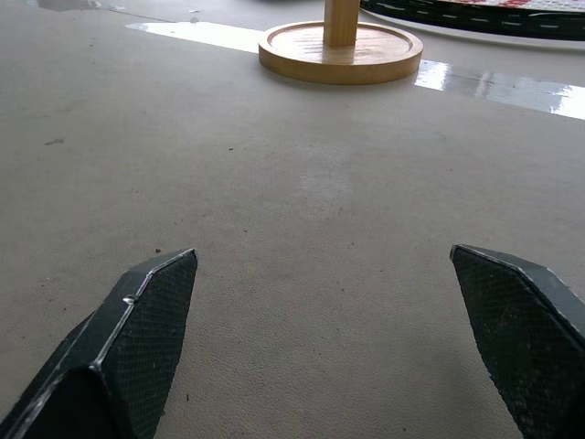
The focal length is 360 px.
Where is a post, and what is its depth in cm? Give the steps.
Location: (340, 34)
Edges: (325, 22), (357, 24)
Span in pixels = sqrt((357 - 325)^2 + (24 - 22)^2) = 32 px
Physical span ≈ 2.4 cm
Depth = focal length * physical span / span in pixels = 360 * 2.4 / 32 = 27.0 cm
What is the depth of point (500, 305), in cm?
7.7
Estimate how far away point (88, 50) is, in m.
0.306
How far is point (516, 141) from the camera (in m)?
0.188
